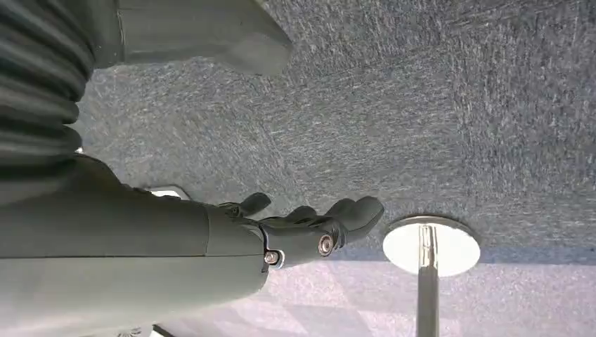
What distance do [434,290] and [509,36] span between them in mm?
696

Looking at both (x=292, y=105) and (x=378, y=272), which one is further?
(x=378, y=272)

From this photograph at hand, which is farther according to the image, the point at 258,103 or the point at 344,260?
the point at 344,260

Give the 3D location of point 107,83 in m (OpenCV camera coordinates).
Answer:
(-0.580, -0.267, 0.915)

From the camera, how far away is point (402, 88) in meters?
0.688

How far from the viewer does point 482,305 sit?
123.6cm

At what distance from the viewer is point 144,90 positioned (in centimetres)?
89.6

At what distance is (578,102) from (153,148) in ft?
3.883

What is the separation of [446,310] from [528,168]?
860 millimetres

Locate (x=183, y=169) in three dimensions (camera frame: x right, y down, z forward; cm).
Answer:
(-42.0, -0.4, 111.4)

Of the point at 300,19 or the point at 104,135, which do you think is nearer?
the point at 300,19

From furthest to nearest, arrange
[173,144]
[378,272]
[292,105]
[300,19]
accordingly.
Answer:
[378,272] → [173,144] → [292,105] → [300,19]

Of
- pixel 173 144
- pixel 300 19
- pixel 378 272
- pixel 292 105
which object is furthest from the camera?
pixel 378 272

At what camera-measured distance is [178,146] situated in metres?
1.034

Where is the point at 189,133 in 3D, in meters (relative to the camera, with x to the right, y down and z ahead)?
(-0.348, -0.121, 0.972)

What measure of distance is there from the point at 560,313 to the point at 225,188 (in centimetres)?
134.2

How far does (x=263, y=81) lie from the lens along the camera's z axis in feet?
2.525

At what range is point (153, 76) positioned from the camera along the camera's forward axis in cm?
85.0

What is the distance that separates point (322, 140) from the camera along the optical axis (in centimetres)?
85.2

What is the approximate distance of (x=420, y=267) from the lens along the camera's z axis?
3.175 ft

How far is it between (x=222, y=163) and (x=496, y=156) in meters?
0.800

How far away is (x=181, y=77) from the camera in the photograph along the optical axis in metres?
0.826

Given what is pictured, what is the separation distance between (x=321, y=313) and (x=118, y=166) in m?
1.291
